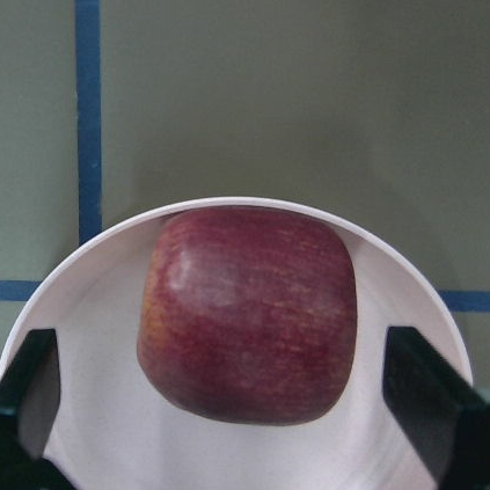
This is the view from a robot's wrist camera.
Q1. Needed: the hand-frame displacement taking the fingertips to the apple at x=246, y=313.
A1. Right: 0.3 inches, up: 0.4 inches and back: 0.1 inches

